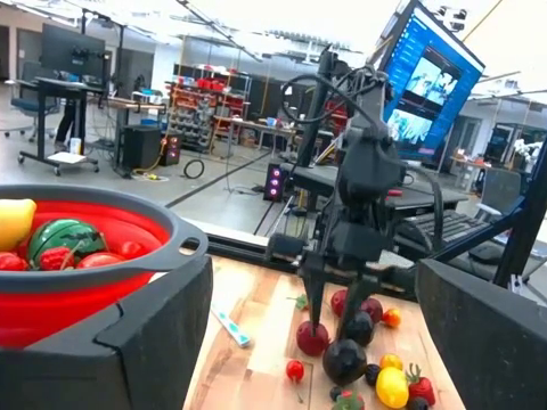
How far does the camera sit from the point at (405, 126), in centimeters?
123.7
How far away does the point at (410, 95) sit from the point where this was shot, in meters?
1.176
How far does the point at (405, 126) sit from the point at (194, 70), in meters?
4.003
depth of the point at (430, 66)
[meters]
1.176
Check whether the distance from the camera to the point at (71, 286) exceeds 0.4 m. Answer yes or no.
No.
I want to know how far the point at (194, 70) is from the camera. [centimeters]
468.3
